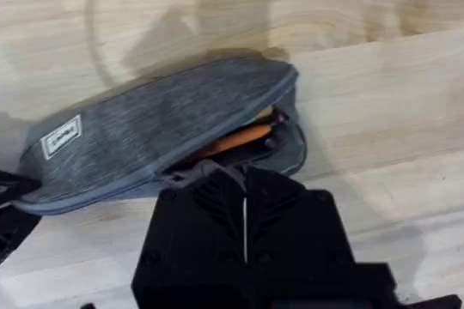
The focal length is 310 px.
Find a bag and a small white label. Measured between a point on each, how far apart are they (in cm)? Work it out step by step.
Bag: at (112, 150), depth ≈ 21.9 cm
Small white label: at (66, 132), depth ≈ 23.9 cm
Difference across the image ≈ 4.6 cm
Depth difference = 23.9 − 21.9 = 2.0 cm
Total distance = √(difference across the image² + depth difference²) = √(4.6² + 2.0²) = 5.0 cm
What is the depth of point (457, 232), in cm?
40.9
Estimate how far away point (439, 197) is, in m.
0.380
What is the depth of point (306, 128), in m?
0.316
